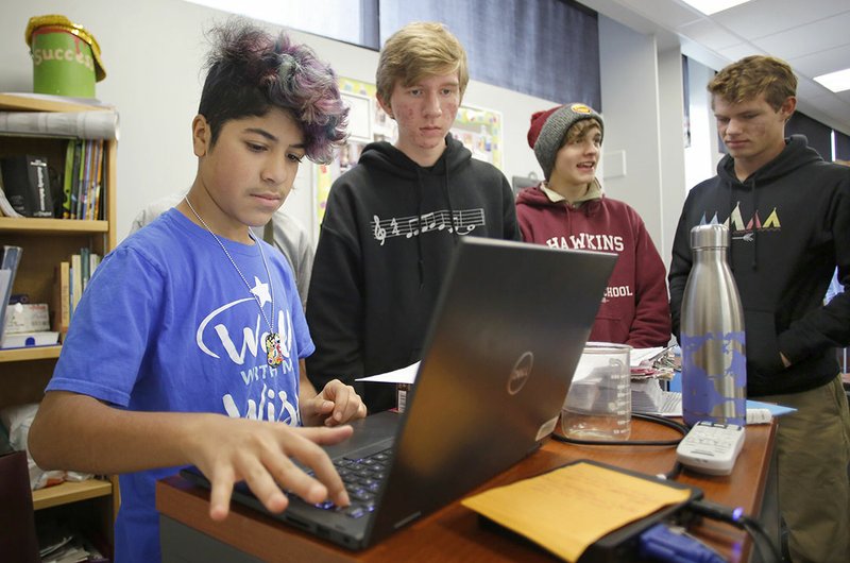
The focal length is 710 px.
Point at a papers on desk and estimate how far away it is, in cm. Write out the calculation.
Position in the image: (574, 506)
Endpoints: (465, 506), (689, 495)
Size in the image = √((689 − 465)² + (506 − 495)²) = 224 px
Actual size ≈ 18.0 cm
Distance = focal length × actual size / size in the image = 710 × 18.0 / 224 = 57.1 cm
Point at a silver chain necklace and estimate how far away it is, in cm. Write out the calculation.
Position in the image: (272, 336)
Endpoints: (187, 195), (283, 361)
Size in the image = √((283 − 187)² + (361 − 195)²) = 192 px
Actual size ≈ 27.1 cm
Distance = focal length × actual size / size in the image = 710 × 27.1 / 192 = 100.2 cm
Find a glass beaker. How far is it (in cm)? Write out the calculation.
Position in the image: (599, 394)
Endpoints: (591, 439), (609, 343)
Size in the image = √((609 − 591)² + (439 − 343)²) = 98 px
Actual size ≈ 11.5 cm
Distance = focal length × actual size / size in the image = 710 × 11.5 / 98 = 83.3 cm
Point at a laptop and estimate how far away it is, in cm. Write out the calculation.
Position in the image: (464, 390)
Endpoints: (330, 540), (589, 253)
Size in the image = √((589 − 330)² + (540 − 253)²) = 387 px
Actual size ≈ 31.1 cm
Distance = focal length × actual size / size in the image = 710 × 31.1 / 387 = 57.1 cm
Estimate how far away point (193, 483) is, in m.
0.657
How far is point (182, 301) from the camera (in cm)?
89.3
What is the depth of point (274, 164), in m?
0.964
